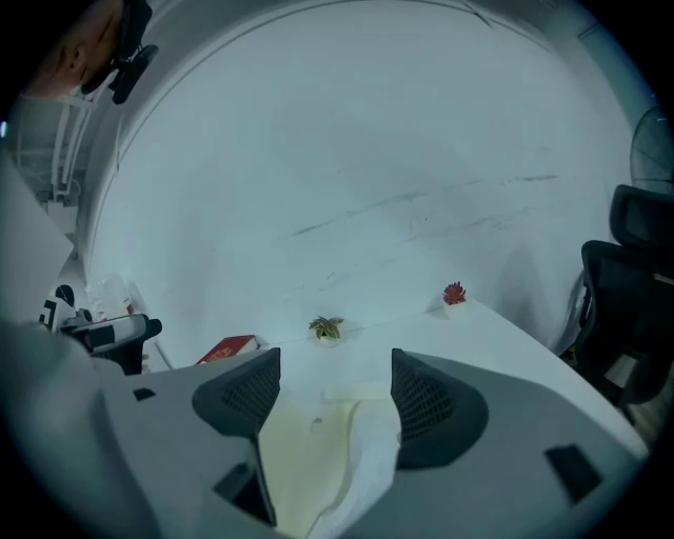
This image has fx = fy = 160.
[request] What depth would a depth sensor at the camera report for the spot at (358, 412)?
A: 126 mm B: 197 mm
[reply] B
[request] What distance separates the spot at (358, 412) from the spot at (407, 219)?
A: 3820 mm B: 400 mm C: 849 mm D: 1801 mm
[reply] B
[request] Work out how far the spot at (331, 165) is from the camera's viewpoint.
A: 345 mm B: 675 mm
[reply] A
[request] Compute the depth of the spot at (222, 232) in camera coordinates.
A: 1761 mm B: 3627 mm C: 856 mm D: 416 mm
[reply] D
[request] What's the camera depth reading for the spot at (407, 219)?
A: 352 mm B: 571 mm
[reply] A
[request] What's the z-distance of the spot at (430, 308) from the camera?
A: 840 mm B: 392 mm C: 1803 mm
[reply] B
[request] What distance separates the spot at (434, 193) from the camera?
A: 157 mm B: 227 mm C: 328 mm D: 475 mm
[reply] C
